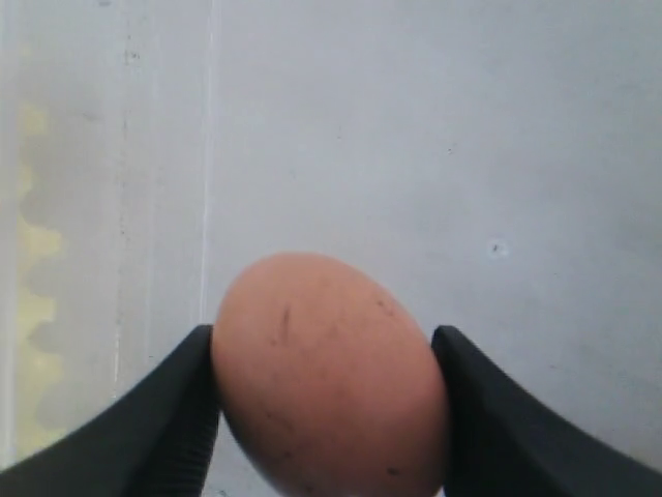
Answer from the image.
Seen from the camera, which is farther off, the point at 505,416 or the point at 504,332?
Answer:
point at 504,332
I want to know how far the point at 103,188 is from the camera. Give it in inches. Roughly is fine. Just the number.
Answer:
9
Could you figure out which of the point at 375,405 and the point at 510,185 is farther away?
Answer:
point at 510,185
The point at 345,189 to the point at 250,347, how far, in inches? Roughly is fine. Just the number.
Answer:
5
Tell me if the point at 345,189 is nearer to the camera than 10 in. Answer yes or no.
Answer:
yes
At what distance from the camera does the point at 250,347 appear, in inches? Roughly is fine. Just the number.
Answer:
4
